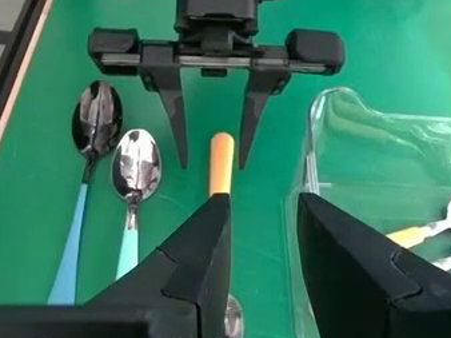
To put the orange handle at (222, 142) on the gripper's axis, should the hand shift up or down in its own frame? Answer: Down.
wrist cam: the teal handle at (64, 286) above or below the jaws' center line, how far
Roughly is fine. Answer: Down: 14 cm.
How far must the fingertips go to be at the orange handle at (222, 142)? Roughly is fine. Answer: 26 cm.
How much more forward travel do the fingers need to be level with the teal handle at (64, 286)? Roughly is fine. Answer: 14 cm.
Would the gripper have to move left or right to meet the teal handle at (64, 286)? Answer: Left.
